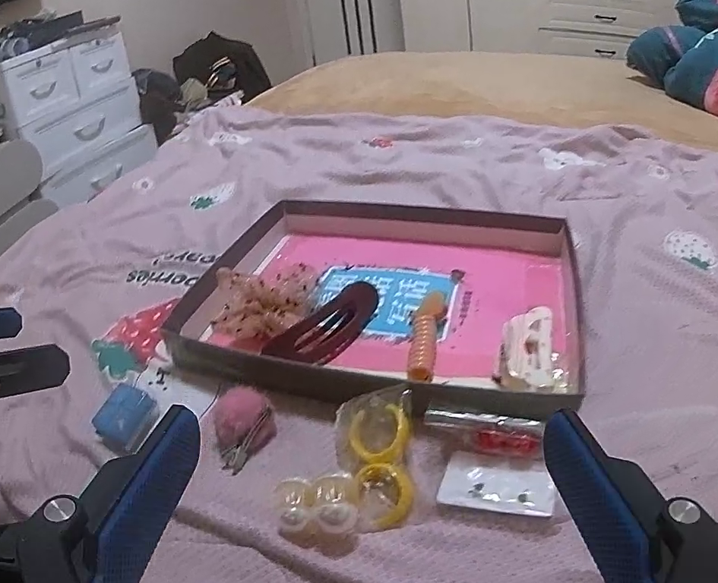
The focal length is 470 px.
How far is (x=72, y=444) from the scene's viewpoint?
0.939 ft

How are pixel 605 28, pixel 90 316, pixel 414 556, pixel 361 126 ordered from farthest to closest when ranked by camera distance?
pixel 605 28 > pixel 361 126 > pixel 90 316 > pixel 414 556

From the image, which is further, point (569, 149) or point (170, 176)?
point (170, 176)

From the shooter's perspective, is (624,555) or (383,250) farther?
(383,250)

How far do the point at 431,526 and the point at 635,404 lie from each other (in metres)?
0.160

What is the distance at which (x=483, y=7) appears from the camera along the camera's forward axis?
88.06 inches

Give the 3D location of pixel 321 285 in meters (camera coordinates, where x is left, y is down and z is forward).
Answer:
(0.034, -0.006, 0.423)

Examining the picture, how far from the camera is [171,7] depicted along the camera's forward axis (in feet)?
6.523

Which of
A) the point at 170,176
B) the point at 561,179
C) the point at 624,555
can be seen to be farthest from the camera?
the point at 170,176

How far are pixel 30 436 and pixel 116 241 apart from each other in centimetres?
30.1

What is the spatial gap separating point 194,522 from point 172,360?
0.490 feet

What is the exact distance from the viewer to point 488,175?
54.8 cm

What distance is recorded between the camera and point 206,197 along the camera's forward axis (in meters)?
0.597

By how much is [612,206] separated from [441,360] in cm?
30.9

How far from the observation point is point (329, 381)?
29.3 centimetres

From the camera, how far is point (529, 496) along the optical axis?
224 millimetres

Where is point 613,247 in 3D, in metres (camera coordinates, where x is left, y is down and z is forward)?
(-0.248, -0.042, 0.406)

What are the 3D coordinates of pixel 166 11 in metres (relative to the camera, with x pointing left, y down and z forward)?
(1.014, -1.459, 1.964)

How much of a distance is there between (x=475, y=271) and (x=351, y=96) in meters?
0.803

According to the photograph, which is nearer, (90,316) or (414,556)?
(414,556)

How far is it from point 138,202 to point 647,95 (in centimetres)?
123.6

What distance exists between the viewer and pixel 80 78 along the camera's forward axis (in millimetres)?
1258

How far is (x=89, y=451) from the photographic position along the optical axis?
28.1 cm
